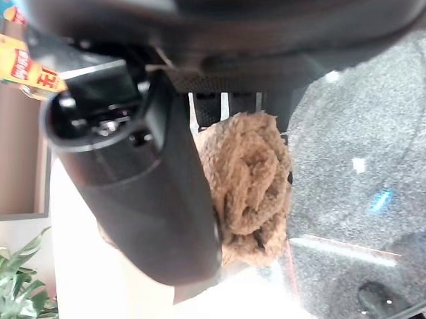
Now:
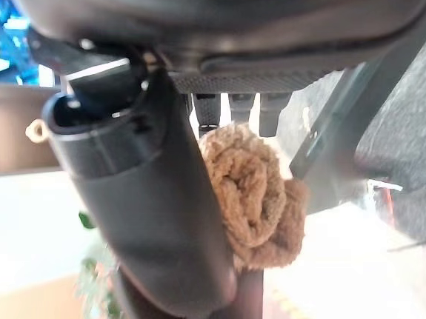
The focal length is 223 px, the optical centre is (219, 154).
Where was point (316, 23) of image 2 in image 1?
on the gripper
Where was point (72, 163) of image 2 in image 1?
on the gripper
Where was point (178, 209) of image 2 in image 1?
moved
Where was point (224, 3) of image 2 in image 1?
on the gripper
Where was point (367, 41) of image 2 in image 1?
on the gripper
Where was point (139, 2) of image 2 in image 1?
on the gripper
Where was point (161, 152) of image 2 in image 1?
on the gripper
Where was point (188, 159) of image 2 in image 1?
on the gripper
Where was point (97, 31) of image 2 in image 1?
on the gripper
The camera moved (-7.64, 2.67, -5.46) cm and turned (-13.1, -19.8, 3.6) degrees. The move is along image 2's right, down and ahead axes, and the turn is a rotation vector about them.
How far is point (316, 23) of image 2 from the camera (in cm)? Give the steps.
Same point in image 1: it moves with the camera, so can't triangulate
Depth by eye ≈ 4.7 cm
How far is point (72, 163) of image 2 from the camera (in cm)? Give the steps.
Same point in image 1: it moves with the camera, so can't triangulate
Depth by eye ≈ 6.0 cm
